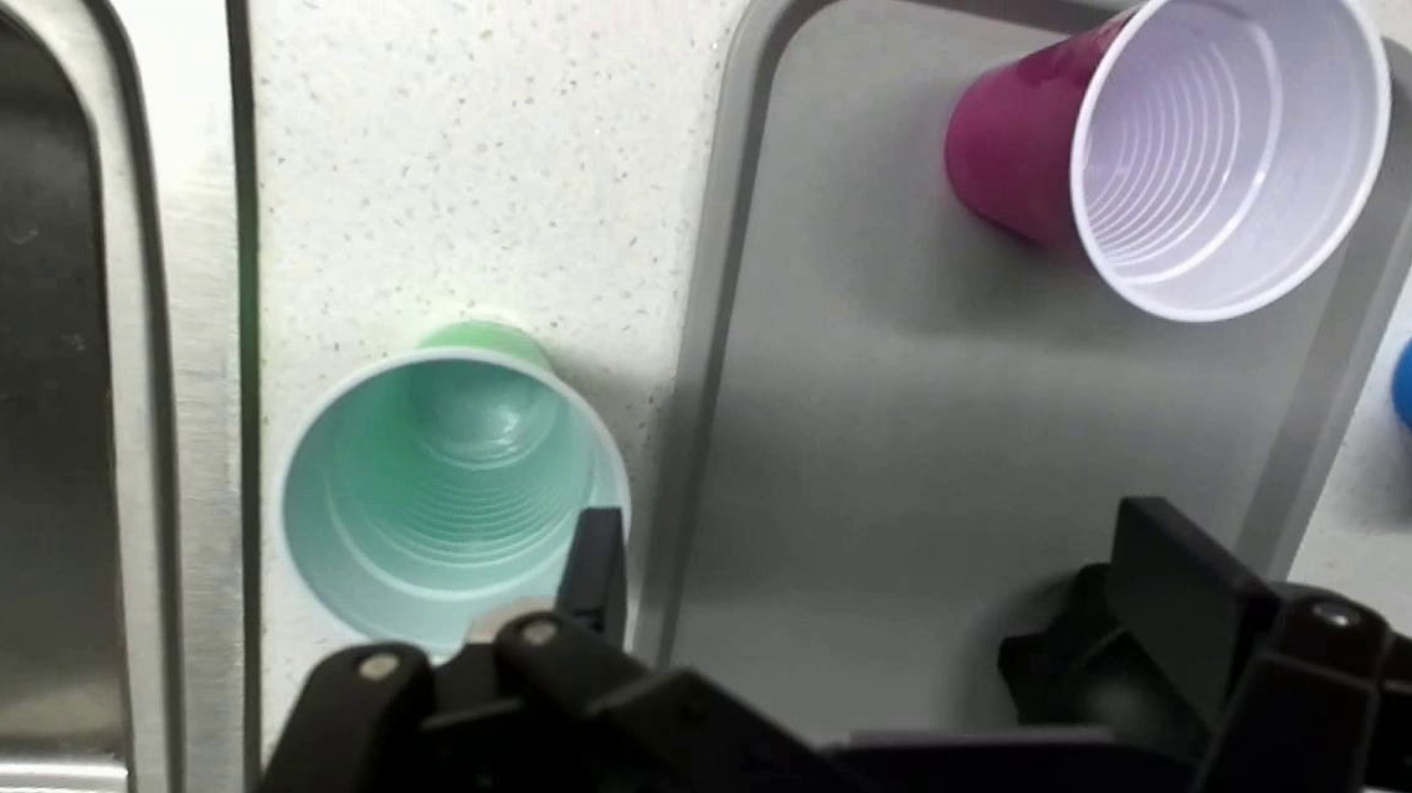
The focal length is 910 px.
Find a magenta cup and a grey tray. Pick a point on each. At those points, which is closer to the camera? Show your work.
Magenta cup: at (1167, 147), depth ≈ 31.3 cm
Grey tray: at (935, 398), depth ≈ 38.2 cm
Comparison: 31.3 < 38.2
Closer: magenta cup
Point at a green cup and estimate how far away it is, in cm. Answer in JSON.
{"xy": [456, 457], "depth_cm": 35.4}
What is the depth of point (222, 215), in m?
0.311
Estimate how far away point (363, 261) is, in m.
0.327
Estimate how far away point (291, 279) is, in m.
0.325
